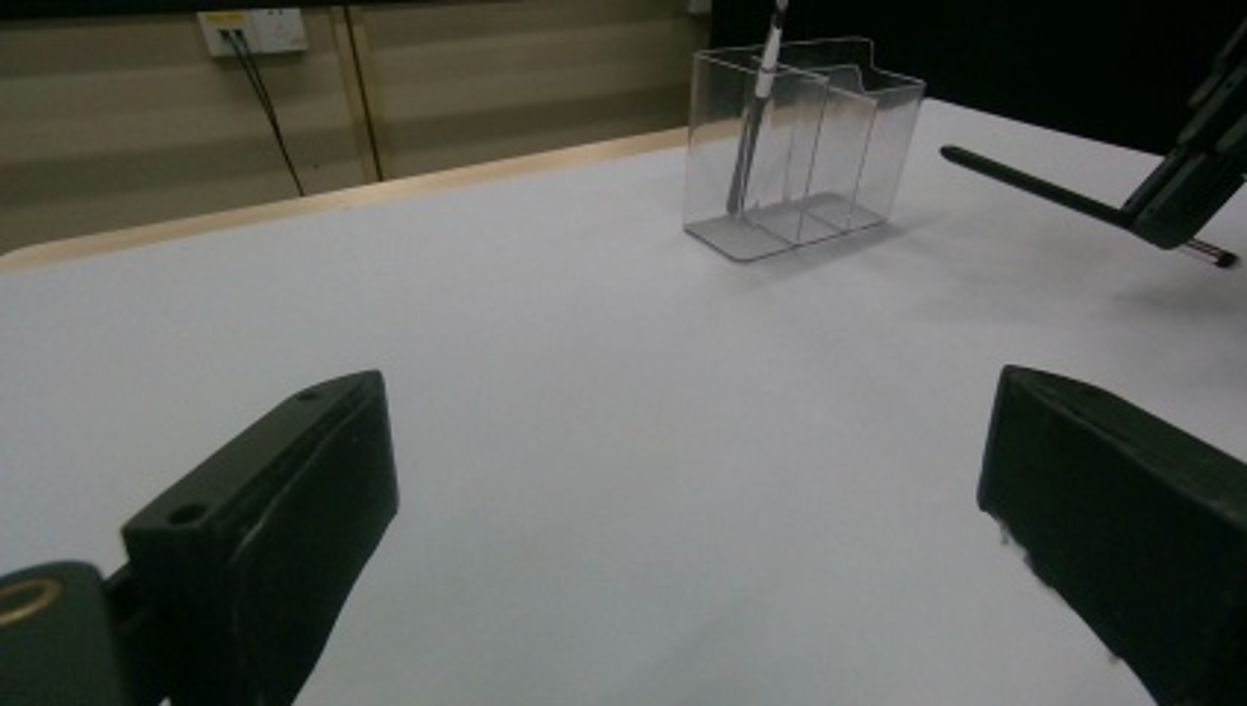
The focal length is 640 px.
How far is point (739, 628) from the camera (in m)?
0.18
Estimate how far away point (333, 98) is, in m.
1.32
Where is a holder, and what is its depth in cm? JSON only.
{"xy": [813, 154], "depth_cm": 33.8}
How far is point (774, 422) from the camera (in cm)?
24.9
